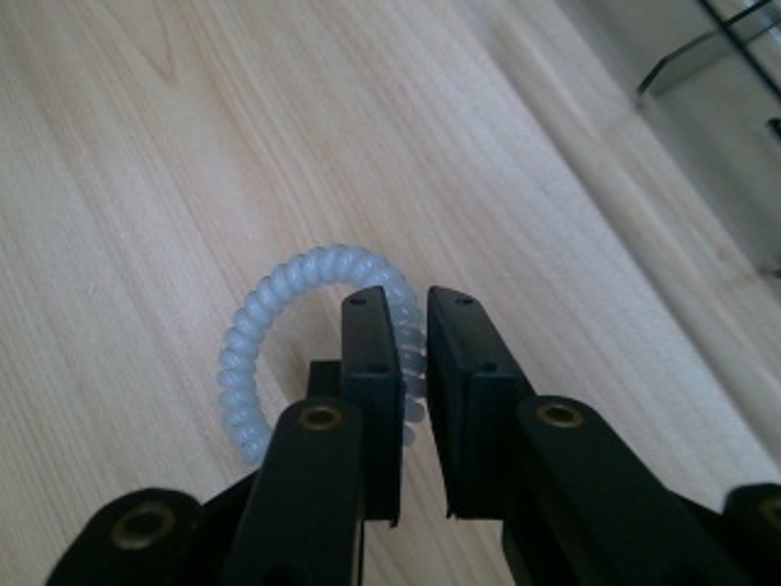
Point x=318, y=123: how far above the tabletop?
~0 mm

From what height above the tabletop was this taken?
~150 mm

